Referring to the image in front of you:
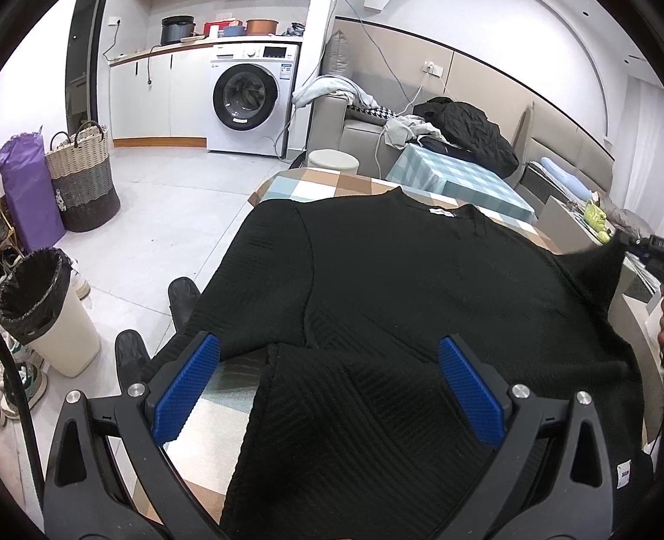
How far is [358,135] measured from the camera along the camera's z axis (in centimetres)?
161.9

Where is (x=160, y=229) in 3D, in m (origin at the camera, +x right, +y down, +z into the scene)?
(-0.906, -0.208, 1.175)

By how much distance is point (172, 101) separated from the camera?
5.645 feet

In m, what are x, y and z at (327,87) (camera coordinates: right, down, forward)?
(-0.021, -1.281, 1.533)

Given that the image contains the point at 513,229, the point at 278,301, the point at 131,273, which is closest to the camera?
the point at 278,301

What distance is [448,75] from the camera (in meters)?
1.813

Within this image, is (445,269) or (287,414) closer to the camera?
(287,414)

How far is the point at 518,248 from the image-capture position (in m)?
0.506

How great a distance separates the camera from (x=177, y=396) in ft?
0.235

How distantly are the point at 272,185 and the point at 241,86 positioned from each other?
1.693m

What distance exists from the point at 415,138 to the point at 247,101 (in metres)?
1.286

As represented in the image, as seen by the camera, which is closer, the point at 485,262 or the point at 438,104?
the point at 485,262

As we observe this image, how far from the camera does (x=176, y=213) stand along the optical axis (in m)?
1.300

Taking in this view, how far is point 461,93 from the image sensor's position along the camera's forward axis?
1894mm

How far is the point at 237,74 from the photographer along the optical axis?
1420 mm

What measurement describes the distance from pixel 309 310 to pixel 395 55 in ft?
8.328

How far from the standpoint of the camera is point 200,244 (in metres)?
1.155

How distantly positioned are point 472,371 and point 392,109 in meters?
2.536

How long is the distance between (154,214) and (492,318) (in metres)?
1.607

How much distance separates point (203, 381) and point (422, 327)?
0.261 meters

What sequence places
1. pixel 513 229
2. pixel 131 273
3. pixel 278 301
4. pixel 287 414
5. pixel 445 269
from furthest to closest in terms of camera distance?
pixel 131 273, pixel 513 229, pixel 445 269, pixel 278 301, pixel 287 414

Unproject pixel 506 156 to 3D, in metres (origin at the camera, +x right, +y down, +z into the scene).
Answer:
(1.368, -0.872, 1.588)
